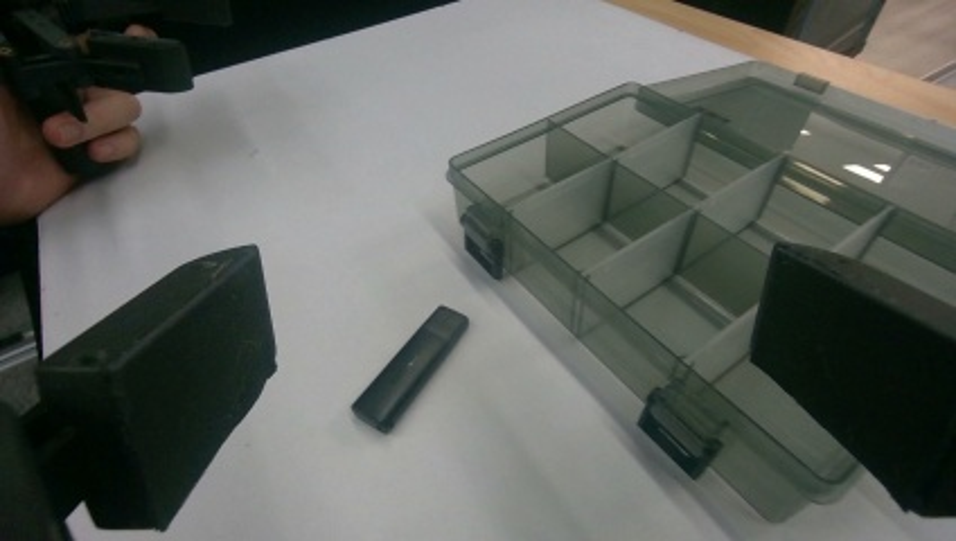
Q1. Does the black USB stick at (379, 406) fit in 2.8cm of space side to side?
A1. Yes

Q2. Report the point-to-point distance between the black USB stick at (379, 406) and the compartment box at (632, 201). Use cm.
A2. 15.0

Q3. What is the real-world size of the black USB stick at (379, 406) at its longest (cm)?
A3. 6.1

